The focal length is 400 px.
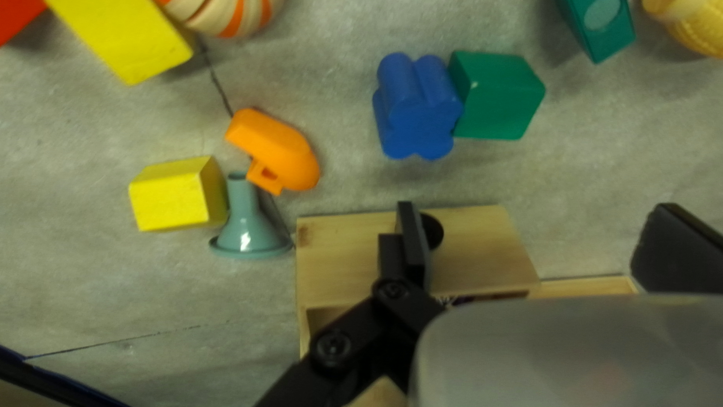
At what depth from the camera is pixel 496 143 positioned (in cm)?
26.1

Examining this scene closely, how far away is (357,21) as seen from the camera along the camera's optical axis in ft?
0.630

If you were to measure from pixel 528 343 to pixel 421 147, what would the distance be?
0.141 metres

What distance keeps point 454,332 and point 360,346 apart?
0.029m

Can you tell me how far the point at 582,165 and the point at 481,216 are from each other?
8.3 centimetres

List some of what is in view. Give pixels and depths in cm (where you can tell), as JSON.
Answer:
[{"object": "small orange toy", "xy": [275, 151], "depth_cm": 21.1}, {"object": "yellow block", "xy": [179, 193], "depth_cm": 21.8}, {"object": "round black knob", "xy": [432, 230]}, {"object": "grey-green funnel", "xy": [247, 226], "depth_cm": 24.8}, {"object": "blue flower-shaped block", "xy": [416, 105], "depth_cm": 18.3}]

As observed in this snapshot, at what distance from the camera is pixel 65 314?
35.1 cm

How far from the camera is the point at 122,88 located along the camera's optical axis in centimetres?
20.3

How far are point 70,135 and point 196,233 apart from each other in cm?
10.1

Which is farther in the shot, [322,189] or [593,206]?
[593,206]

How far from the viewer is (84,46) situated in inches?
7.33

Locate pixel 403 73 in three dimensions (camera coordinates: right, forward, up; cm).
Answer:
(2.0, 19.2, 6.3)

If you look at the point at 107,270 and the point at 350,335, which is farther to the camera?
the point at 107,270

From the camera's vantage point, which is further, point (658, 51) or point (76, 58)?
point (658, 51)

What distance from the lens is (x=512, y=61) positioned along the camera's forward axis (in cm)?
20.8

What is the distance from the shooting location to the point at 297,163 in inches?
8.58

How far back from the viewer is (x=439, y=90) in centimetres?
18.6

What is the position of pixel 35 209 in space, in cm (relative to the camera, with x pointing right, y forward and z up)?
(-20.9, 25.7, -0.3)
